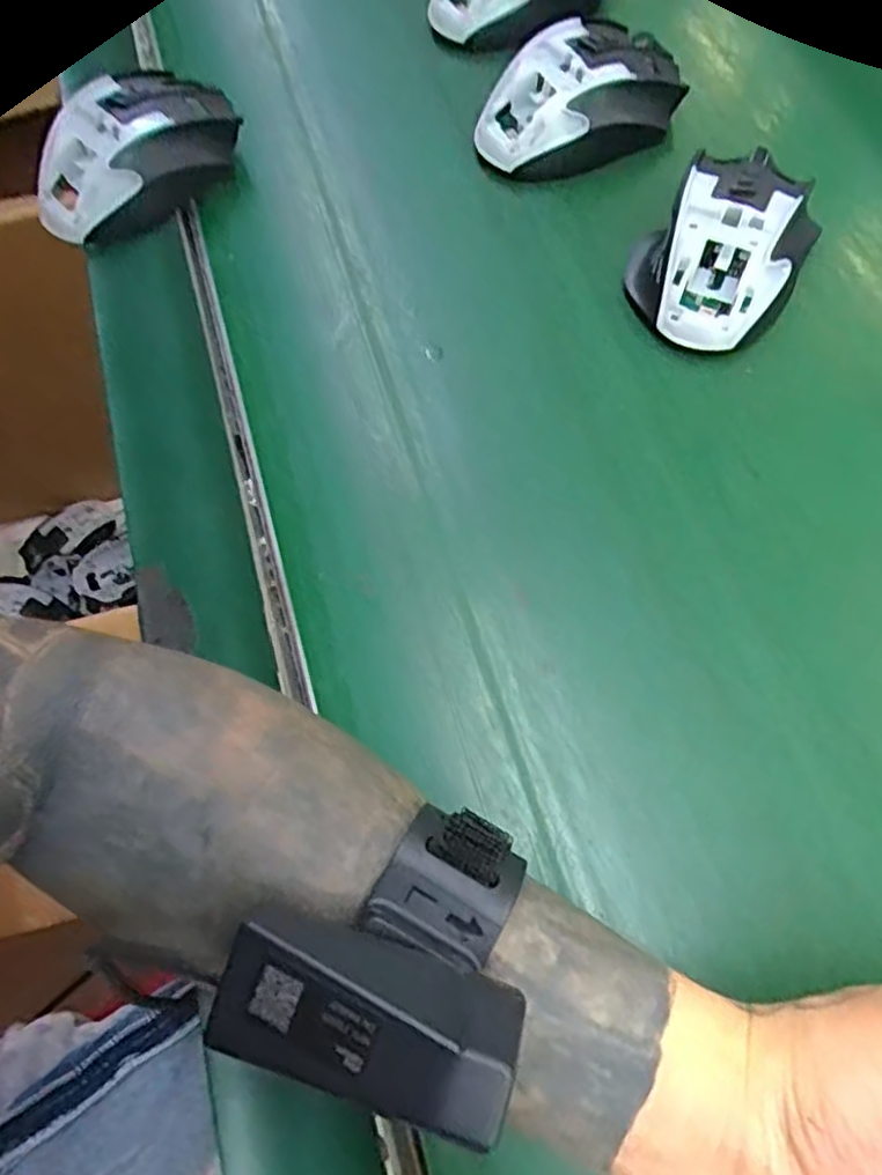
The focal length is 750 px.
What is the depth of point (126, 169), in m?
0.374
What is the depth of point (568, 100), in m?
0.385
